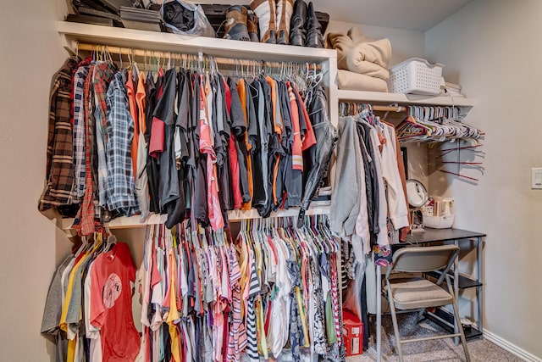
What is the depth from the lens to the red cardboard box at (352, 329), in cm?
174.0
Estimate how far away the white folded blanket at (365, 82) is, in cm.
179.5
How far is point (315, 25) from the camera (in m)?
1.590
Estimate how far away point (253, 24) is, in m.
1.568
